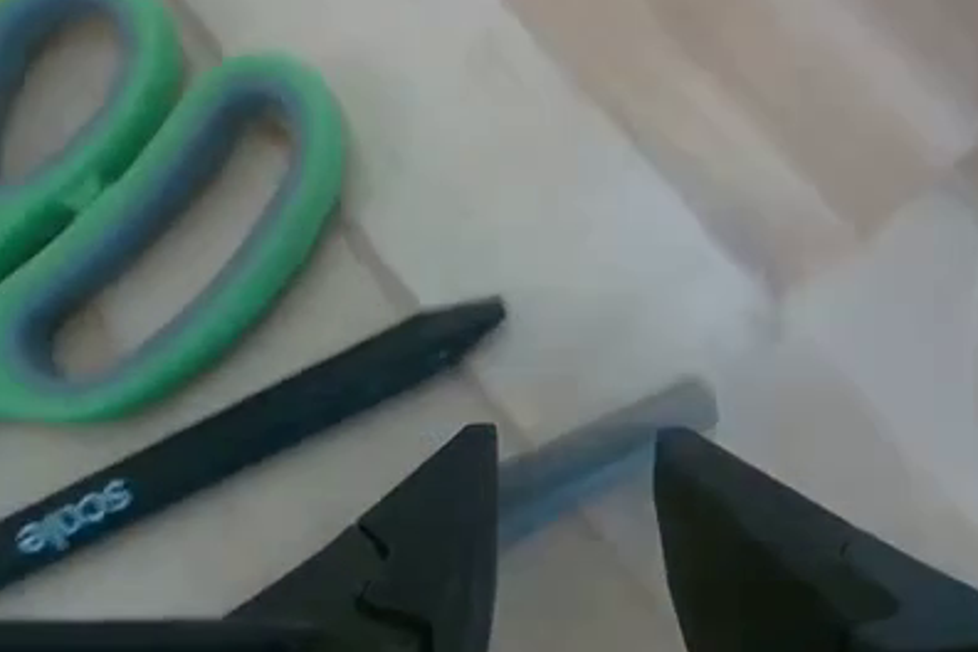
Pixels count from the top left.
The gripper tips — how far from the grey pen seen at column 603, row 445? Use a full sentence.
Distance from the claw tips to the grey pen seen at column 603, row 445 is estimated at 1.5 cm.
